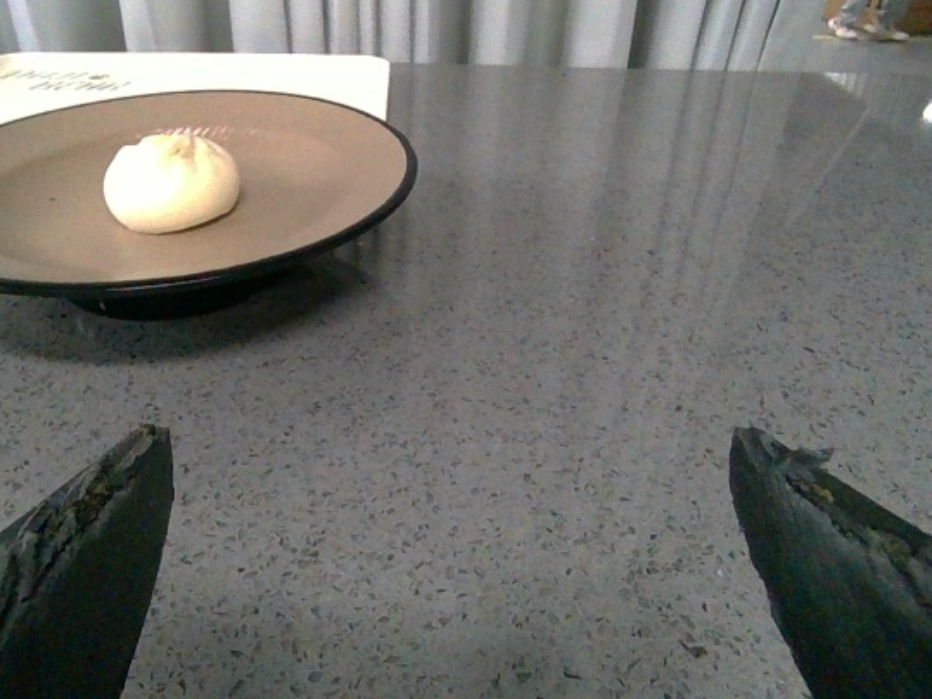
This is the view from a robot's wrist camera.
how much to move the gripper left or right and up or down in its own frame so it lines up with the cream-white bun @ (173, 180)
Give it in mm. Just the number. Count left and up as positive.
[95, -35]
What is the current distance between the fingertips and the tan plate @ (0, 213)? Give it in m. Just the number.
0.282
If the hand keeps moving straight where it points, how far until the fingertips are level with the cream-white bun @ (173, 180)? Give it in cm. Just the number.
19.8
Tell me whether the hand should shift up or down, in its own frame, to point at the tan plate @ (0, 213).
down
